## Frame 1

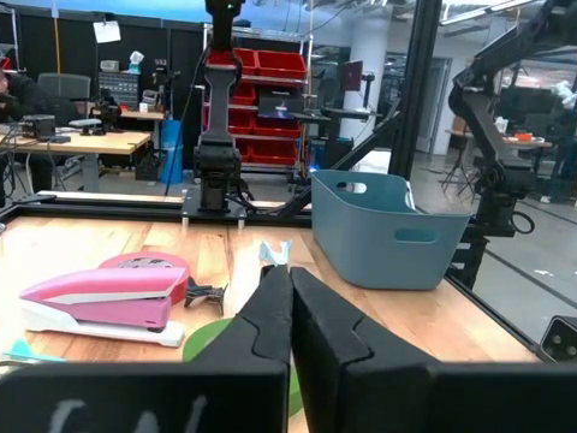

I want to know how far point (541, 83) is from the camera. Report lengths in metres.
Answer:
4.75 m
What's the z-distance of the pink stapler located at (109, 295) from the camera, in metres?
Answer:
0.37 m
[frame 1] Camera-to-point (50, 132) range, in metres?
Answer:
1.99 m
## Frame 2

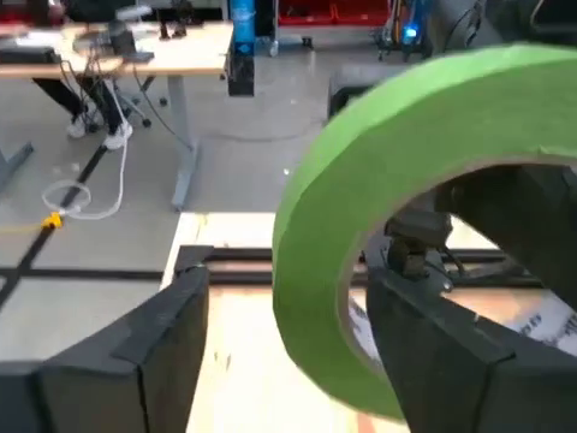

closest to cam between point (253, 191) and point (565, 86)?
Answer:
point (565, 86)
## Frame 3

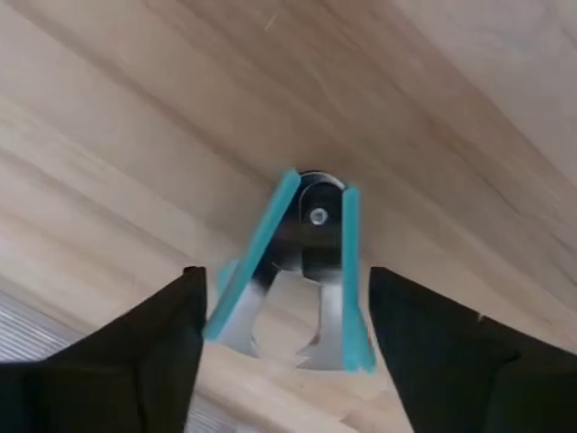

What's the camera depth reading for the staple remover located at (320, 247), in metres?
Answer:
0.10 m
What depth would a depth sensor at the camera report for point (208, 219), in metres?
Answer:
0.11 m
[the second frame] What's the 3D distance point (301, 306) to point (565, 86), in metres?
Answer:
0.08 m
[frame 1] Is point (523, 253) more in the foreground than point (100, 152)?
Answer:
no
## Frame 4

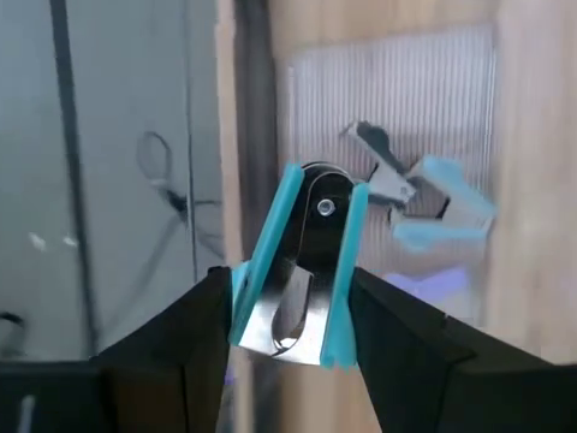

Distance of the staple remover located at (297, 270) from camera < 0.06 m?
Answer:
no
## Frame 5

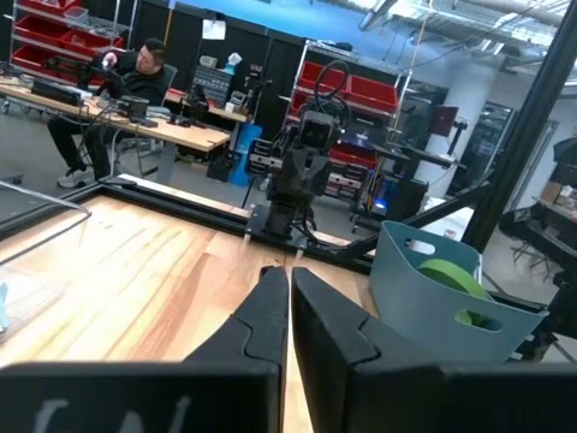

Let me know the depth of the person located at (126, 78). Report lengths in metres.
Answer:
2.70 m
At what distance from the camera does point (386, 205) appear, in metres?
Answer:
3.95 m
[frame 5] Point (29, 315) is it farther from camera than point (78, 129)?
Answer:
no
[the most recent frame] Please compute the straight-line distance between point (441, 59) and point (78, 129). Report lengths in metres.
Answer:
4.09 m
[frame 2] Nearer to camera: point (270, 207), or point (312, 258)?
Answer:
point (312, 258)
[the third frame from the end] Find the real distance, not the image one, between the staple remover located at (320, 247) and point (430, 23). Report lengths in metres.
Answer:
0.06 m
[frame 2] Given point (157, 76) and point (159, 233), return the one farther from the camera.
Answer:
point (159, 233)
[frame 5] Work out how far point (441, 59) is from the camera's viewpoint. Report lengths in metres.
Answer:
4.77 m
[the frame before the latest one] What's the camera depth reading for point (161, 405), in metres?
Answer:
0.05 m
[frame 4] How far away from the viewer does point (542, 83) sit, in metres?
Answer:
0.22 m
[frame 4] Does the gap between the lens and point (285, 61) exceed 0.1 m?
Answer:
yes
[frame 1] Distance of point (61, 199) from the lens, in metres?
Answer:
0.76 m
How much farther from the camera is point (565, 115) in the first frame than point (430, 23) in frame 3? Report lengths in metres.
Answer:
4.61 m
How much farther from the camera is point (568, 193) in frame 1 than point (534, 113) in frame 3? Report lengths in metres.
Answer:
4.74 m
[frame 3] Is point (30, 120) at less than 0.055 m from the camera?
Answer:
no
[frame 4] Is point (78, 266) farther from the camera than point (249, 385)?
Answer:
yes
